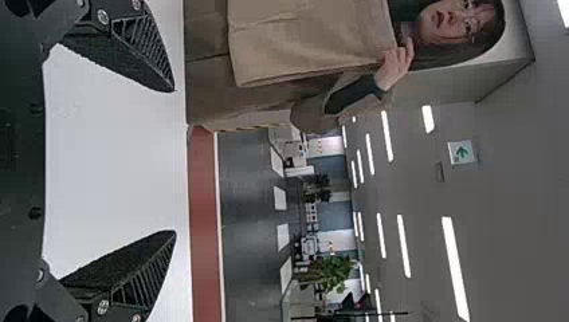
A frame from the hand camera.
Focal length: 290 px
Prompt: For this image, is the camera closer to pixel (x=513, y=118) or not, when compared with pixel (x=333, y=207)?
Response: Yes.

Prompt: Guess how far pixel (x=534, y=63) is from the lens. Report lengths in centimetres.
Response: Approximately 206 cm.

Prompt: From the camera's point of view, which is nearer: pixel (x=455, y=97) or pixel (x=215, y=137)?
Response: Pixel (x=455, y=97).

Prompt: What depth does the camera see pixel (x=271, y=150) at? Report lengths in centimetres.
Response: Approximately 728 cm.

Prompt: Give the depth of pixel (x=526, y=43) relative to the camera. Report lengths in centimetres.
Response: Approximately 207 cm.

